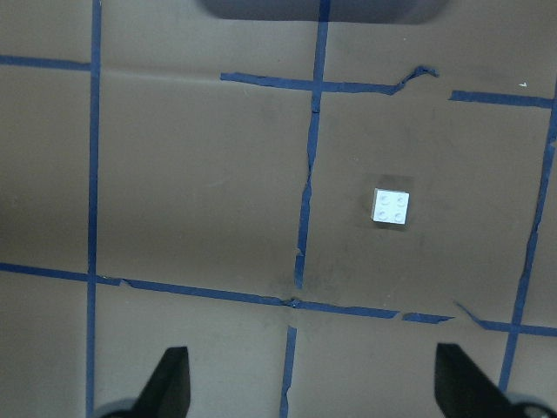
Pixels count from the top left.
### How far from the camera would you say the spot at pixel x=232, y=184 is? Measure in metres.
0.442m

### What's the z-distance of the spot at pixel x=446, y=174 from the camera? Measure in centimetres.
41.9cm

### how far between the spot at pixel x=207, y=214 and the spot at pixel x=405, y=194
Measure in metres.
0.212m

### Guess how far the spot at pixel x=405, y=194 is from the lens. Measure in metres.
0.409m

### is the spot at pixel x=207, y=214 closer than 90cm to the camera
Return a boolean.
True

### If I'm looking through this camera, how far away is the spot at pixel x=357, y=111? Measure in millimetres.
418mm

